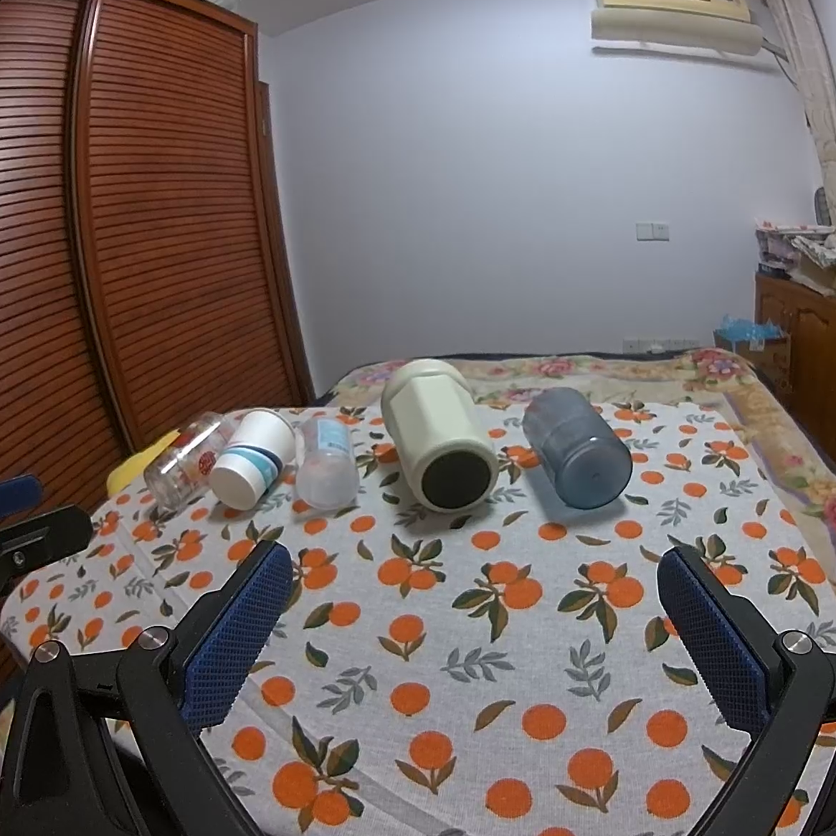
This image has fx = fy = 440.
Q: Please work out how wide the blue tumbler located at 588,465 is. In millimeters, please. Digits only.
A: 60
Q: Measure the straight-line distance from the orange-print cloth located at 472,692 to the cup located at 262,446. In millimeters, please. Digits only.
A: 291
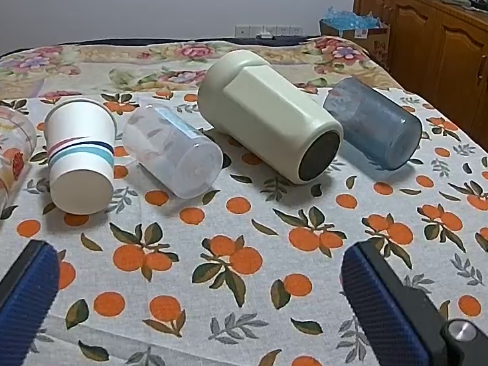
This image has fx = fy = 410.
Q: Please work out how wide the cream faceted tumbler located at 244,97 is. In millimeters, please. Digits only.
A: 74
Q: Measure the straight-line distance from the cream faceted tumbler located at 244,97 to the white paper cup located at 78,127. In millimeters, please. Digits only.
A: 155
